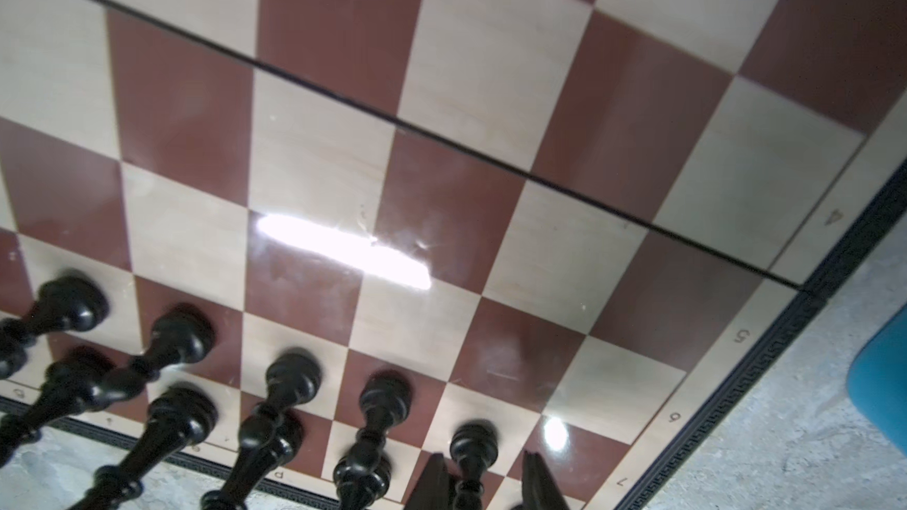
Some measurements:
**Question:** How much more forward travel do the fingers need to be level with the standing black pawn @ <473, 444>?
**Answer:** 15mm.

